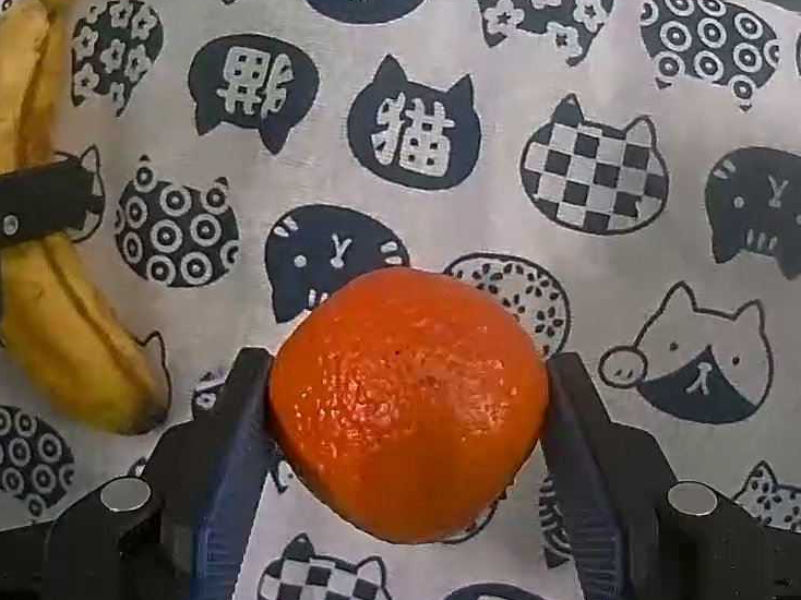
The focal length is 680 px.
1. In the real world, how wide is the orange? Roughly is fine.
I'd say 0.04 metres.
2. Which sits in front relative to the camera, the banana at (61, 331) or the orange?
That's the orange.
